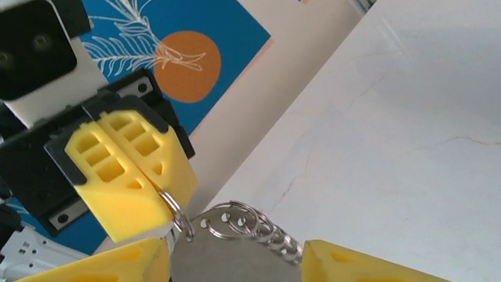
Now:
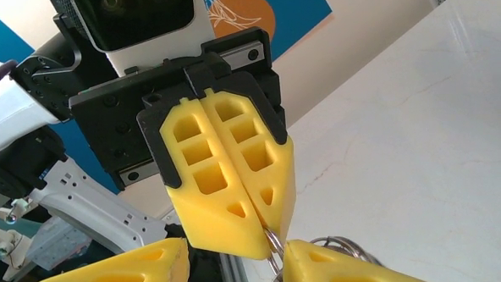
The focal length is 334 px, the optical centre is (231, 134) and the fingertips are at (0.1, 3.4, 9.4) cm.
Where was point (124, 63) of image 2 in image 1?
[32, 117]
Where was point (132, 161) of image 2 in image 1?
[57, 201]
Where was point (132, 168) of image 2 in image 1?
[60, 211]
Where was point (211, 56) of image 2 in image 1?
[103, 92]
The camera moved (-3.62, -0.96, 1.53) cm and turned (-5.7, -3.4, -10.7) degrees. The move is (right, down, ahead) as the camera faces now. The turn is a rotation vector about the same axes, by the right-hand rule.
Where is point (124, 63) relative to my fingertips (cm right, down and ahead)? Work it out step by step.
Match in image 1: (32, 117)
Lens distortion: small
Corrected for the turn = (32, 117) rotated by (5.7, 3.4, 10.7) degrees = (65, 50)
Parallax in x = 65 − 124 = -59 px
Pixels from centre = 65 − 231 = -166 px
Depth = (focal length × move right − pixels from centre × move ahead) ÷ parallax = (334 × (-3.62) − (-166) × 1.53) ÷ (-59) = (-1209.08 − (-253.98)) ÷ (-59) = -955.1 ÷ (-59) = 16.2 cm
Right of the camera = (x − centre x) × depth ÷ focal length = (124 − 231) × 16.2 ÷ 334 = -5.2 cm
Down from the camera = (y − centre y) × depth ÷ focal length = (63 − 134) × 16.2 ÷ 334 = -3.4 cm
From the fingertips = (right, down, depth) − fingertips = (-5.2, -3.4, 16.2) − (0.1, 3.4, 9.4) = (-5.3, -6.8, 6.8) cm
Would the fingertips close on that exact spot? no
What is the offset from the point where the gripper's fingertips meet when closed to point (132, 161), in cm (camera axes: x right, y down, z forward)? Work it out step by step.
Match in image 1: (57, 201)
Lens distortion: small
Corrected for the turn = (57, 201) rotated by (5.7, 3.4, 10.7) degrees = (77, 136)
Parallax in x = 77 − 132 = -55 px
Pixels from centre = 77 − 231 = -154 px
Depth = (focal length × move right − pixels from centre × move ahead) ÷ parallax = (334 × (-3.62) − (-154) × 1.53) ÷ (-55) = (-1209.08 − (-235.62)) ÷ (-55) = -973.46 ÷ (-55) = 17.7 cm
Right of the camera = (x − centre x) × depth ÷ focal length = (132 − 231) × 17.7 ÷ 334 = -5.2 cm
Down from the camera = (y − centre y) × depth ÷ focal length = (161 − 134) × 17.7 ÷ 334 = 1.4 cm
From the fingertips = (right, down, depth) − fingertips = (-5.2, 1.4, 17.7) − (0.1, 3.4, 9.4) = (-5.3, -2.0, 8.3) cm
Would the fingertips close on that exact spot? no
